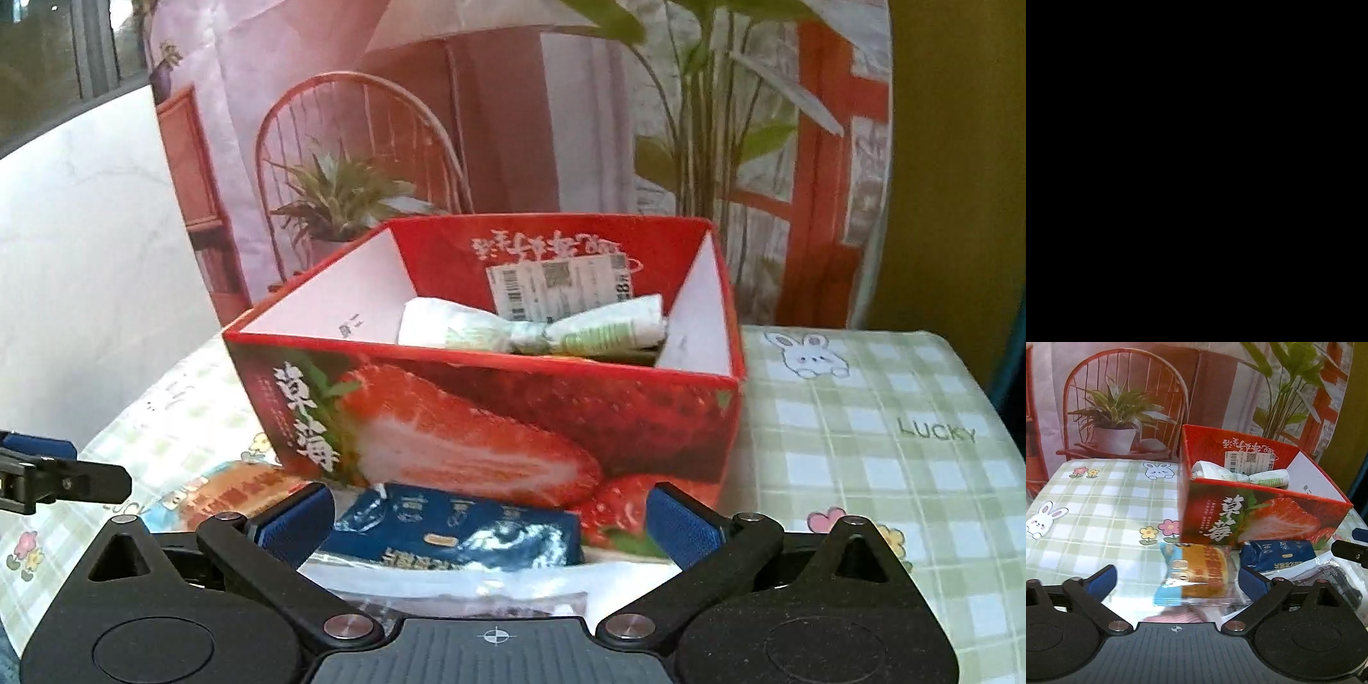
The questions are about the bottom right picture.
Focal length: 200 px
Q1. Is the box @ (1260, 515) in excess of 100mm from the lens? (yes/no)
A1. Yes

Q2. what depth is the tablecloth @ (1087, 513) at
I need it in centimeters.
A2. 32.5cm

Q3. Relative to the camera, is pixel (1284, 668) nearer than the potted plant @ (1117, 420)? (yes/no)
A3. Yes

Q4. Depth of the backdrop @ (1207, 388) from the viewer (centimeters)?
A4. 46.2cm

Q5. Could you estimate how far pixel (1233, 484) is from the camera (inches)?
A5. 9.3in

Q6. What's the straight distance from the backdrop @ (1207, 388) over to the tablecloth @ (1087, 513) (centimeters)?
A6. 43.0cm

